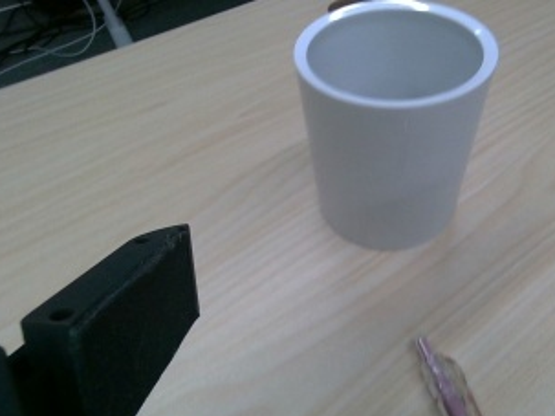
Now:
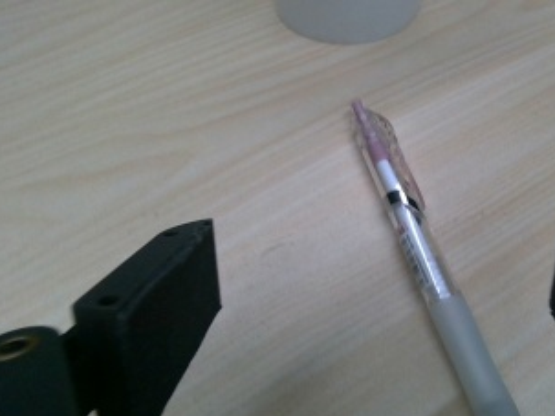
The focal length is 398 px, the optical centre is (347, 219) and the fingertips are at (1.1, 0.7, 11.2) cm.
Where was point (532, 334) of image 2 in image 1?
out of view
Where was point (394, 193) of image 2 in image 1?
out of view
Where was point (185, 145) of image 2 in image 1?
[261, 399]
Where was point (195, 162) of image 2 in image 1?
out of view
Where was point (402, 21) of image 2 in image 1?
[446, 222]
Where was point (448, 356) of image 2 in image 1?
out of view
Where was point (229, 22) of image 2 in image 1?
[279, 229]
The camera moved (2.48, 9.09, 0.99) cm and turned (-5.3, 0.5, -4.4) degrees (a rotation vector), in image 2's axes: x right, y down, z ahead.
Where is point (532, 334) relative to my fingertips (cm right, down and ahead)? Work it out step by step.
Same point in image 1: out of view, so can't triangulate
Estimated depth ~ 12.6 cm
Right of the camera = (x - centre x) * depth / focal length = (532 - 347) * 12.6 / 398 = 5.9 cm
Down from the camera = (y - centre y) * depth / focal length = (334 - 219) * 12.6 / 398 = 3.6 cm
Offset = (right, down, depth) - fingertips = (5.9, 3.6, 12.6) - (1.1, 0.7, 11.2) = (4.8, 2.9, 1.4) cm
If I closed now, would that point be between the fingertips? no
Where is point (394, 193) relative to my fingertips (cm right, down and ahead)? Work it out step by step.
Same point in image 1: out of view, so can't triangulate
Estimated depth ~ 14.5 cm
Right of the camera = (x - centre x) * depth / focal length = (394 - 347) * 14.5 / 398 = 1.7 cm
Down from the camera = (y - centre y) * depth / focal length = (193 - 219) * 14.5 / 398 = -0.9 cm
Offset = (right, down, depth) - fingertips = (1.7, -0.9, 14.5) - (1.1, 0.7, 11.2) = (0.6, -1.6, 3.3) cm
If I closed now, would that point be between the fingertips? no
